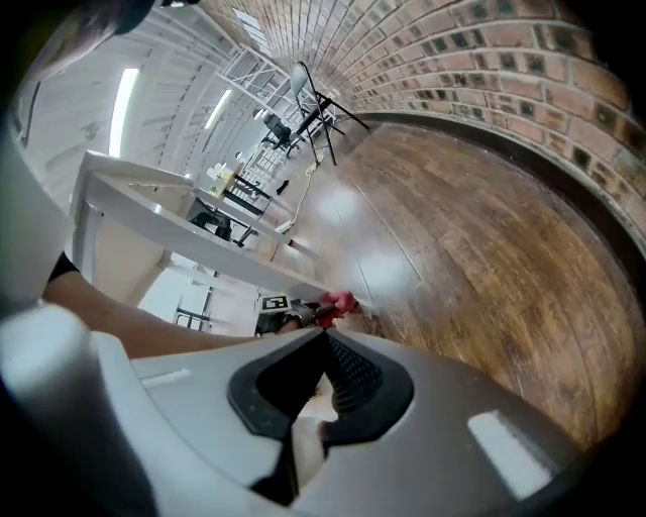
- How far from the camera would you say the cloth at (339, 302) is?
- It's roughly 39 centimetres from the lens.
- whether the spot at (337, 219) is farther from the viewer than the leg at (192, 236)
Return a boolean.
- true
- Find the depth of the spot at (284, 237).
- Roughly 106 centimetres from the viewpoint.
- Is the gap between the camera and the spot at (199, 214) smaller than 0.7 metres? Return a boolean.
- false
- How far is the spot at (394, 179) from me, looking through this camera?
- It's about 62 centimetres away.
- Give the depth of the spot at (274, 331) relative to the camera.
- About 27 centimetres from the camera.
